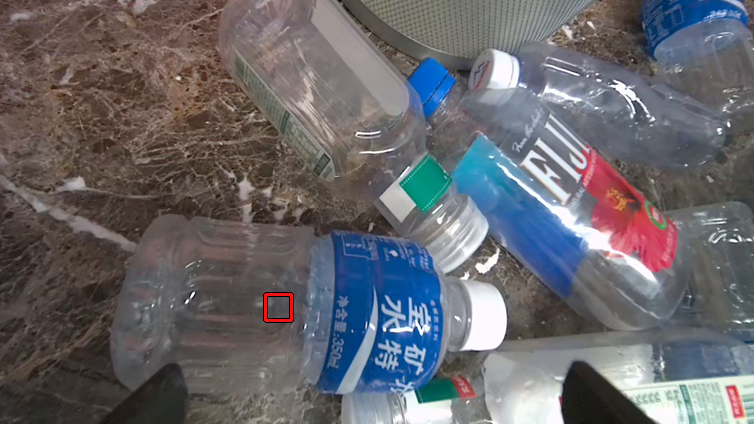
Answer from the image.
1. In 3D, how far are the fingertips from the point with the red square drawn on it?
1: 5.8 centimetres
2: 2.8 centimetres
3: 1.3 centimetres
1
